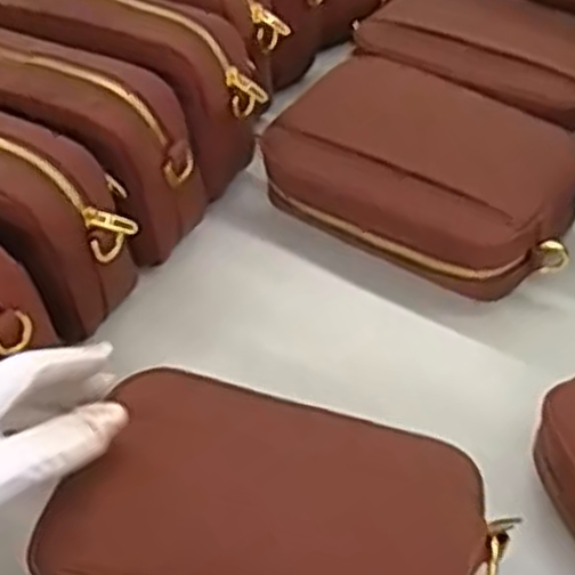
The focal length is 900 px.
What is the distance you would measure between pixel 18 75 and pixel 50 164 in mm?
75

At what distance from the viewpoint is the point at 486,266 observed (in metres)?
0.516

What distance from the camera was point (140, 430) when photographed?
42.7cm

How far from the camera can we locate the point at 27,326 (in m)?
0.471

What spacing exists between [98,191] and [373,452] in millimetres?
217

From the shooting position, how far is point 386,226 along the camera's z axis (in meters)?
0.530

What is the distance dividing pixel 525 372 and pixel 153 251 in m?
0.244

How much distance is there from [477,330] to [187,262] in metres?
0.193

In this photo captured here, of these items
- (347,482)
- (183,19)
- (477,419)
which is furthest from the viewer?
(183,19)

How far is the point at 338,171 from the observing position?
54.9 cm

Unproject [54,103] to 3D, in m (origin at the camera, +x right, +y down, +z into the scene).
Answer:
(-0.136, -0.107, 0.532)

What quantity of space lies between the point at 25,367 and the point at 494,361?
10.33 inches

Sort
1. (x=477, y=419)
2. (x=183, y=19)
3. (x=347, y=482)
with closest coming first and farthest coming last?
(x=347, y=482) → (x=477, y=419) → (x=183, y=19)

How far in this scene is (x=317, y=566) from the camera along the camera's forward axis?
39.2 centimetres

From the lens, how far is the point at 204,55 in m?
0.571

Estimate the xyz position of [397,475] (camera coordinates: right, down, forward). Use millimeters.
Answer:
(50, 86, 411)

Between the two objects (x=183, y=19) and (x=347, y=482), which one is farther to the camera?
(x=183, y=19)

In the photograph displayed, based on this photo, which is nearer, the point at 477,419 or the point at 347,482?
the point at 347,482

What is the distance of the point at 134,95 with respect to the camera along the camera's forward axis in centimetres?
53.3

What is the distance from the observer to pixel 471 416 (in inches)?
19.87

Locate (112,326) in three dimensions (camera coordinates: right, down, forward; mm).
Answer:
(-110, 25, 569)
